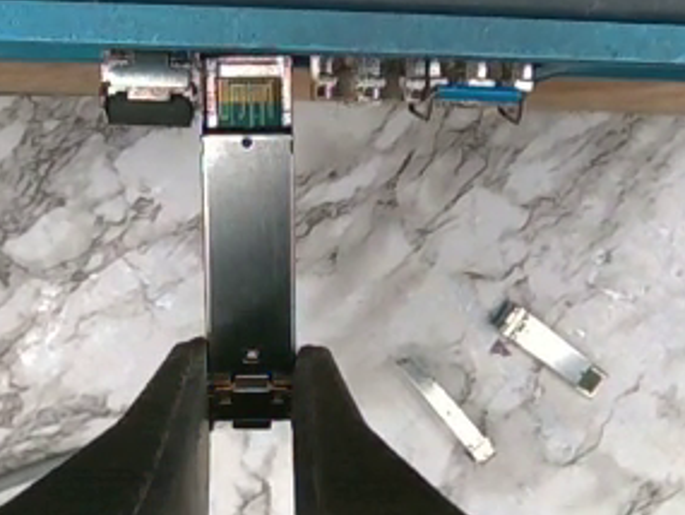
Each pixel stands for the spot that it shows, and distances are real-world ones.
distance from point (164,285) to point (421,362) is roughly 12 centimetres
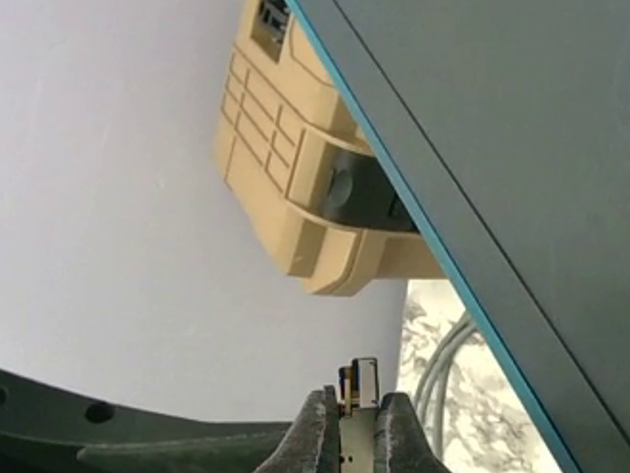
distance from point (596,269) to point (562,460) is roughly 4 centimetres
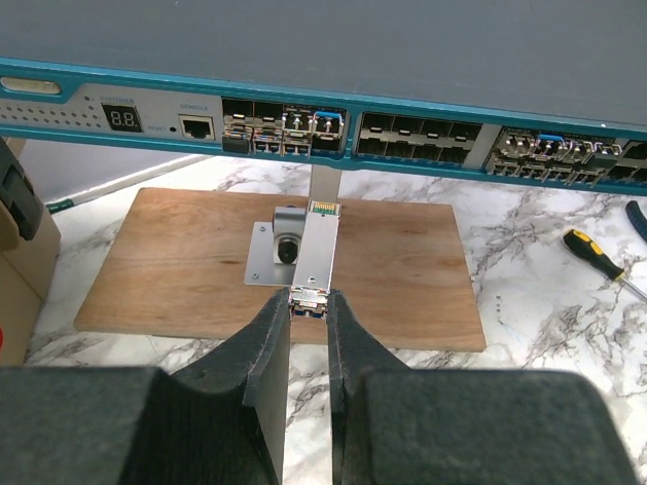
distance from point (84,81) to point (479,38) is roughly 21 centimetres
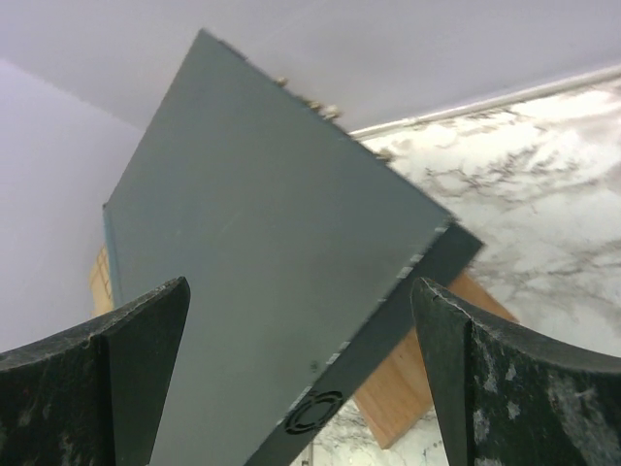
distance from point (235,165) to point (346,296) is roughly 17 centimetres
